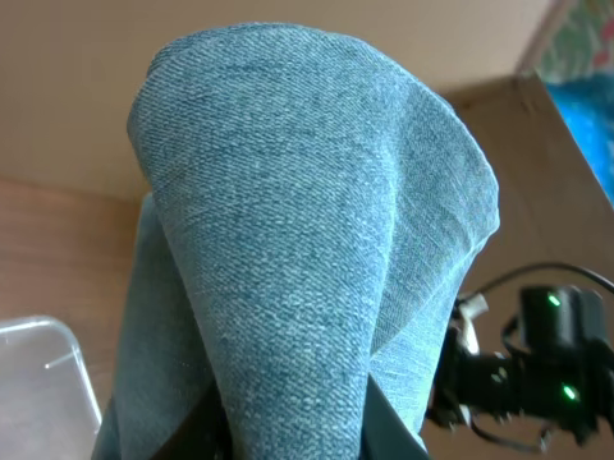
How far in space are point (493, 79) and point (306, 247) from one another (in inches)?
33.78

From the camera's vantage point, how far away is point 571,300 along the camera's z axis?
397 mm

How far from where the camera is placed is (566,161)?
79.0cm

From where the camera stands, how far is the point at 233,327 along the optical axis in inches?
2.48

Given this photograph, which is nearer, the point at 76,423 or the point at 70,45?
the point at 76,423

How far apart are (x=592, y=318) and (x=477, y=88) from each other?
1.807 ft

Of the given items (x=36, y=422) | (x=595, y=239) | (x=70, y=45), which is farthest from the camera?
(x=595, y=239)

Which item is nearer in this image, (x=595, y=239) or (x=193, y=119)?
(x=193, y=119)

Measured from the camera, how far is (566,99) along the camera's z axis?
77.79 inches

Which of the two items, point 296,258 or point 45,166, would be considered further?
point 45,166

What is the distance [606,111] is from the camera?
6.329 ft

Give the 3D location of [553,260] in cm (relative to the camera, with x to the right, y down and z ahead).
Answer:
(45.9, 5.6, 78.2)

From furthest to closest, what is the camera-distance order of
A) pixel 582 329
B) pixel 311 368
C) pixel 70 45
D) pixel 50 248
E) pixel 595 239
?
pixel 595 239 > pixel 50 248 > pixel 582 329 > pixel 70 45 > pixel 311 368

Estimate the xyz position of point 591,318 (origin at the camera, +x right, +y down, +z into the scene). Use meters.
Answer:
(0.268, 0.084, 0.394)

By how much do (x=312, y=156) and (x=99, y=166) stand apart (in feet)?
1.82

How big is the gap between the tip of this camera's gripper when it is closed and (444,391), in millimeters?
375

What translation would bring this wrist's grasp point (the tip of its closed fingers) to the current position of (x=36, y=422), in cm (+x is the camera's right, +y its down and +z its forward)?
(-17.9, 9.5, 17.6)

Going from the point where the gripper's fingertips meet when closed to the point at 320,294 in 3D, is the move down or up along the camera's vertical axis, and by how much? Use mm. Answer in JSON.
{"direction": "up", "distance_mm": 24}

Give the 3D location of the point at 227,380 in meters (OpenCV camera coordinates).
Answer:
(-0.012, 0.023, 0.063)

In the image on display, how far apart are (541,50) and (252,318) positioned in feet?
2.81

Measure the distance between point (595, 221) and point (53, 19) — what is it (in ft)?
2.86

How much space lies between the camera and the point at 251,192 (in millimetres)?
68

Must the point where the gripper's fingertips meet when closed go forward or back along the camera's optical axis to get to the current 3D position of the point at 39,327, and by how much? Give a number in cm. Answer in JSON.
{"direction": "forward", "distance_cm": 17.7}

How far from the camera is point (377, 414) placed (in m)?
0.07

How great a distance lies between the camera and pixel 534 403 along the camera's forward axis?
1.265 feet

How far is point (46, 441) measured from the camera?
0.27 meters

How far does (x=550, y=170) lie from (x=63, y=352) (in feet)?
2.75
